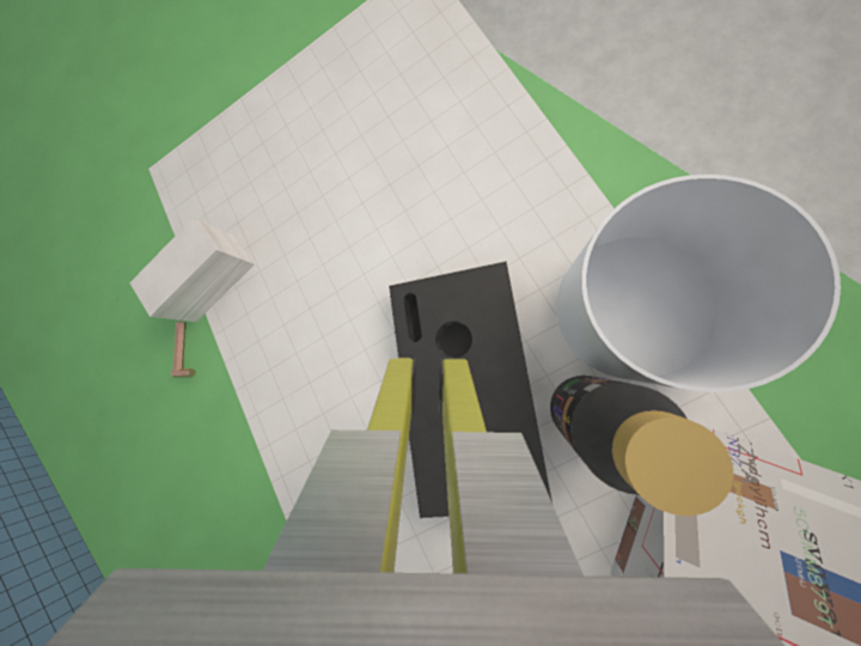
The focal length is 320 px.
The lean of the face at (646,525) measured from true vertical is 0°.
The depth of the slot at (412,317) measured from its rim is 0.6 in.
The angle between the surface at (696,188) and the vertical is 0°.
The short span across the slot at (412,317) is 0.4 in.
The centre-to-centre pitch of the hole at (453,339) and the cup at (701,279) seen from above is 4.7 in.
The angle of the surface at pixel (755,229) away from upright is 0°.
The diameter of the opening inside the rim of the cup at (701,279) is 3.7 in.
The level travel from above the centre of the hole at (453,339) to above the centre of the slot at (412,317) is 1.3 in.
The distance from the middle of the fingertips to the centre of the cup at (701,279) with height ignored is 5.3 in.
